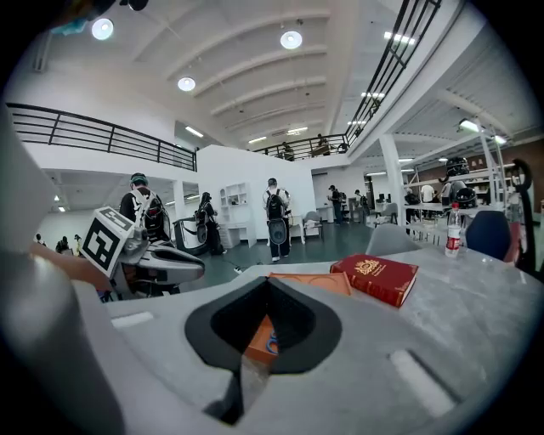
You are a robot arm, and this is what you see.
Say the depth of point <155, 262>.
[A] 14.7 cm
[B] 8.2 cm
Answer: [A] 14.7 cm
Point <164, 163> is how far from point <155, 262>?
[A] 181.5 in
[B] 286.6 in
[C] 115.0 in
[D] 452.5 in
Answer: [A] 181.5 in
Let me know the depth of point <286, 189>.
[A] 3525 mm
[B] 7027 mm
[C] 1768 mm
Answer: [A] 3525 mm
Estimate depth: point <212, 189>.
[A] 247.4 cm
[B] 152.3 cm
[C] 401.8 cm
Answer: [C] 401.8 cm
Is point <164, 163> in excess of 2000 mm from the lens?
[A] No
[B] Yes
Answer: [B] Yes
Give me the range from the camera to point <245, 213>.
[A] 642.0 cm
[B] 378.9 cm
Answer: [B] 378.9 cm
